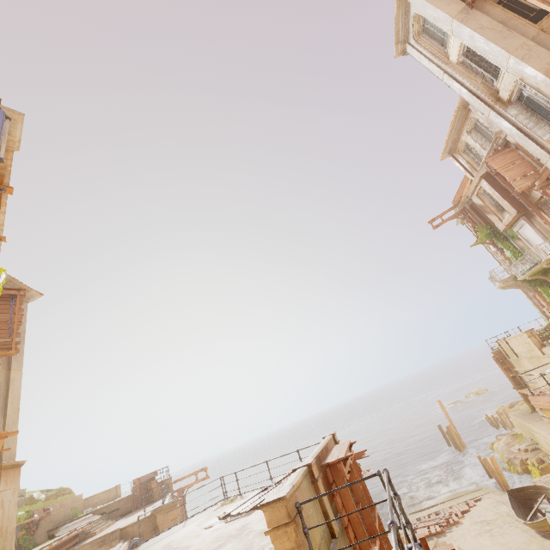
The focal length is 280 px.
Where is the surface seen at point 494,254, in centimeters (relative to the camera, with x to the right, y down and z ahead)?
(2222, -204, 2783)

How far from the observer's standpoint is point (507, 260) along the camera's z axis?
77.3 feet

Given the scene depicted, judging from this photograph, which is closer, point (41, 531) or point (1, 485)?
point (1, 485)

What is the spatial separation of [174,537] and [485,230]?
98.8 feet

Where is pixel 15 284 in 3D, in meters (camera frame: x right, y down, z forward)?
(-13.50, 0.51, 14.28)

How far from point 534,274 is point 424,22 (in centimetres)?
1839

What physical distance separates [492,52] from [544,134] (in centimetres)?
436

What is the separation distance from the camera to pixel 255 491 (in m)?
13.2

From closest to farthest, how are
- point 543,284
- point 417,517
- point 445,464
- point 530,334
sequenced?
point 530,334, point 417,517, point 543,284, point 445,464

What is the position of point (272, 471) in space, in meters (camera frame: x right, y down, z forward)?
(-0.60, 55.30, 77.44)

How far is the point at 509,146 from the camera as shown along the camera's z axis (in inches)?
740

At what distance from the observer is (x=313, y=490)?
21.4 feet

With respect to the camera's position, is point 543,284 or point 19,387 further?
point 543,284

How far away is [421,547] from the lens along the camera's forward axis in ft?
13.3

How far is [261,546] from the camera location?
21.5ft

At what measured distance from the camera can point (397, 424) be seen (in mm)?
68875

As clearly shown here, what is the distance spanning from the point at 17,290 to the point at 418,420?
245ft

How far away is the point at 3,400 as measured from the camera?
39.9 feet

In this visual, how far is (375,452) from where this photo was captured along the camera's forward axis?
49.8m

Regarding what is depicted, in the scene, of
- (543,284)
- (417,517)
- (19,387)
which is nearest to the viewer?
(19,387)

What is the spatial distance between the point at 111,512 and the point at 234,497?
49.1ft

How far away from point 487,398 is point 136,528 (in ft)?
212

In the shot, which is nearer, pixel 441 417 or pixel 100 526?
pixel 100 526
